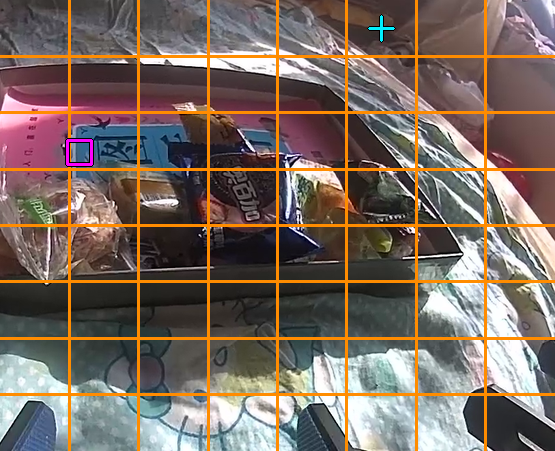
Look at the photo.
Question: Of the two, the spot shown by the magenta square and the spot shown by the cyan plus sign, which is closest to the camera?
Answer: the spot shown by the magenta square

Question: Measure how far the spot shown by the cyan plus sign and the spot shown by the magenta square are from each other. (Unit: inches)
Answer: 68.2 in

